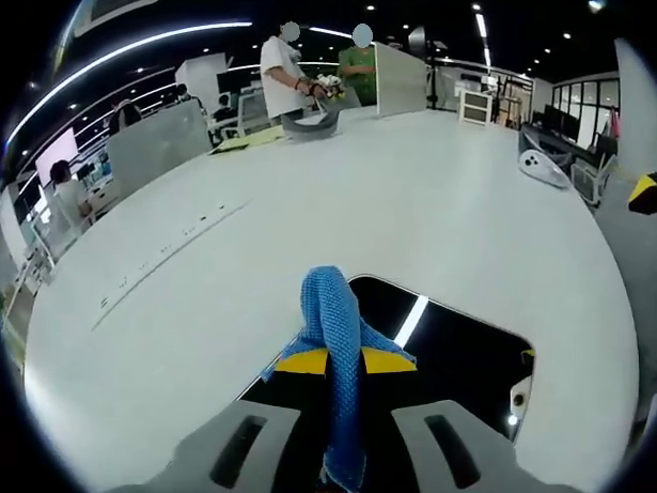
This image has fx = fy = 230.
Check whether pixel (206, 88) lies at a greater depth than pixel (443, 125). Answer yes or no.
yes
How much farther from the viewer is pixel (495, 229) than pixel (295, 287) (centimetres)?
2.9 centimetres
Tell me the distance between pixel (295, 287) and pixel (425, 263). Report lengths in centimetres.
11.4 centimetres
